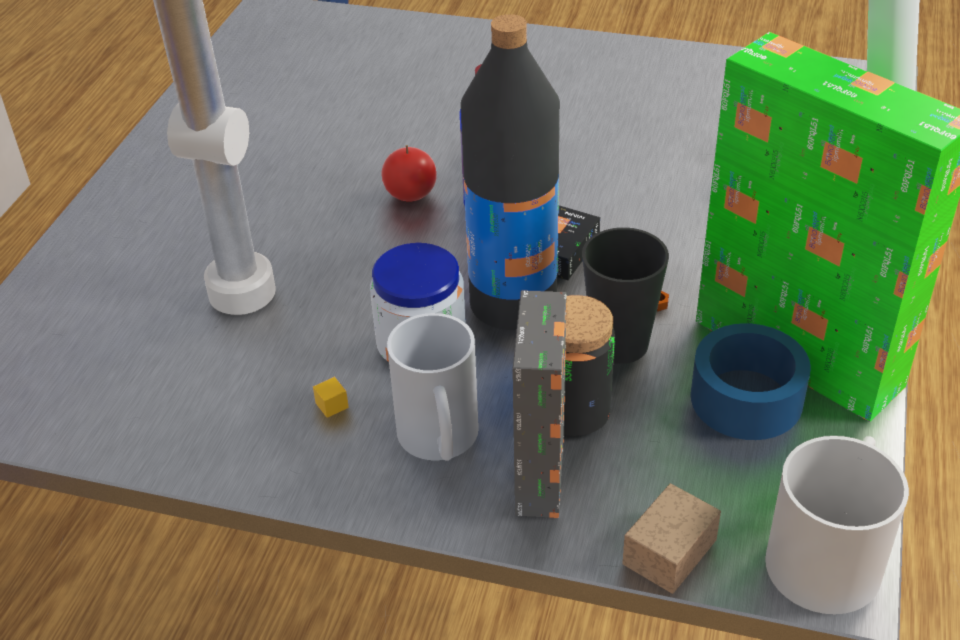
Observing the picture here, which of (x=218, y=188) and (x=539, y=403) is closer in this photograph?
(x=539, y=403)

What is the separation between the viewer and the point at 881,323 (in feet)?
3.441

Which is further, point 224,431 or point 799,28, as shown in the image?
point 799,28

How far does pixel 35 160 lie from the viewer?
9.503 ft

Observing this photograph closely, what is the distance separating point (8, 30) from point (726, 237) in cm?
277.6

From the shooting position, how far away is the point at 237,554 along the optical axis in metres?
2.035

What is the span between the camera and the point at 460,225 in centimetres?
135.0

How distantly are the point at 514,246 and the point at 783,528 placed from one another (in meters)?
0.364

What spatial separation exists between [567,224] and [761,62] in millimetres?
331

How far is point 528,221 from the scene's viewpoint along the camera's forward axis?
1136 mm

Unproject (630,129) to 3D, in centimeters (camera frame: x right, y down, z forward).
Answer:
(17.9, -22.6, 147.8)

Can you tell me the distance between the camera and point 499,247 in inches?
45.50

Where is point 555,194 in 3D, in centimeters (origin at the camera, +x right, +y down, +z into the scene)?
(6.9, -11.6, 114.5)

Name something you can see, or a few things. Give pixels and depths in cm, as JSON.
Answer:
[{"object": "bottle", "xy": [510, 176], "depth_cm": 110.0}, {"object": "cup", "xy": [626, 296], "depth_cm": 111.4}]

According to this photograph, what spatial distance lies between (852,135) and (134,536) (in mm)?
1485

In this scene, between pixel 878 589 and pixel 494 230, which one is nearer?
pixel 878 589

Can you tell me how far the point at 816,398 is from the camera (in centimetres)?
114.3

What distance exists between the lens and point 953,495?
2.082 meters
